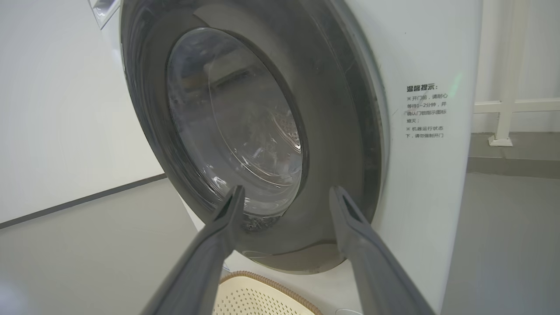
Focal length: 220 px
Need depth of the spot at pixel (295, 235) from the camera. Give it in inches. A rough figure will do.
I'd say 11 inches.
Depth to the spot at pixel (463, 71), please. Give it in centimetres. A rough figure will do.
Somewhere near 14 centimetres.
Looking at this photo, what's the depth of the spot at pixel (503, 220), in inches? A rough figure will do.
23 inches or so.
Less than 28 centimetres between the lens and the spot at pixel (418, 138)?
yes
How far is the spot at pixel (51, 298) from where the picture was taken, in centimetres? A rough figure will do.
That's 69 centimetres.
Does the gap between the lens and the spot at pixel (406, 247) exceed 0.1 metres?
yes
